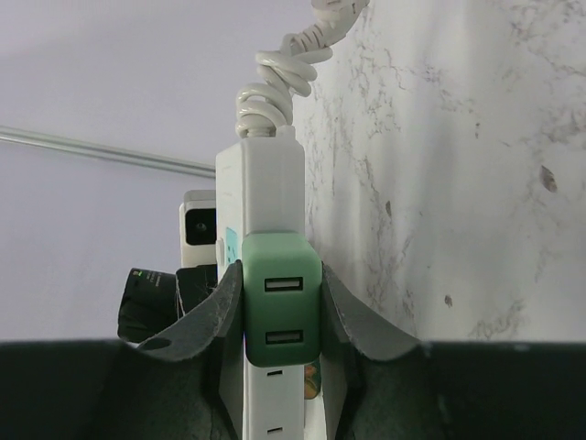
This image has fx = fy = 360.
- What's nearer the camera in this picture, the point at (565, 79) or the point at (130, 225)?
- When the point at (565, 79) and the point at (130, 225) are compared by distance to the camera, the closer is the point at (565, 79).
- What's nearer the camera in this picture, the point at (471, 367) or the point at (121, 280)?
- When the point at (471, 367) and the point at (121, 280) are compared by distance to the camera, the closer is the point at (471, 367).
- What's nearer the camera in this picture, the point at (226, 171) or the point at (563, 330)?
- When the point at (226, 171) and the point at (563, 330) are compared by distance to the camera, the closer is the point at (563, 330).
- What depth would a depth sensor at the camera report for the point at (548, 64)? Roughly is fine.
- The camera is separated from the point at (548, 64) by 16 cm.
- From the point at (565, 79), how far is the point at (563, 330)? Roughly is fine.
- The point at (565, 79) and the point at (563, 330) sit about 10 cm from each other.
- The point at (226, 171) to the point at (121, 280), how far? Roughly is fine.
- In the real scene, the point at (226, 171) and the point at (121, 280) are separated by 81 cm, point to point.
